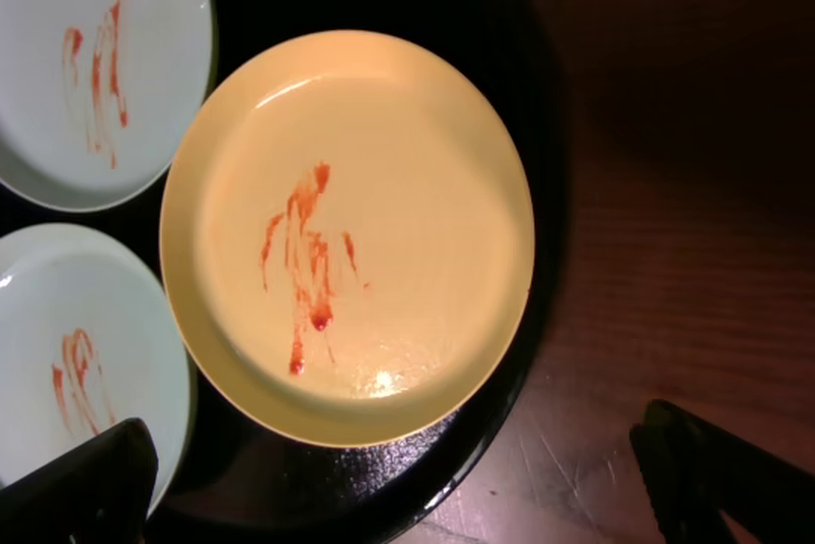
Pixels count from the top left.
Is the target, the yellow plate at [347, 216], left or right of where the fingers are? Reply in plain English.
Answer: Confirmed: left.
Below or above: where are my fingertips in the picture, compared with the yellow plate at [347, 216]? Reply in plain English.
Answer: In the picture, the fingertips are below the yellow plate at [347, 216].
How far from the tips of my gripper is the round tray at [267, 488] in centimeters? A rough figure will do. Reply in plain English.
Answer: About 18 cm.
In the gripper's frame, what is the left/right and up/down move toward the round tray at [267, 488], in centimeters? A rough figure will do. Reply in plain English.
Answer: You'd move 6 cm left and 14 cm down.
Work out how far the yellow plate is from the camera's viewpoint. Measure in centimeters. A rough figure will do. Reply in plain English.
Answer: It's about 23 cm away.
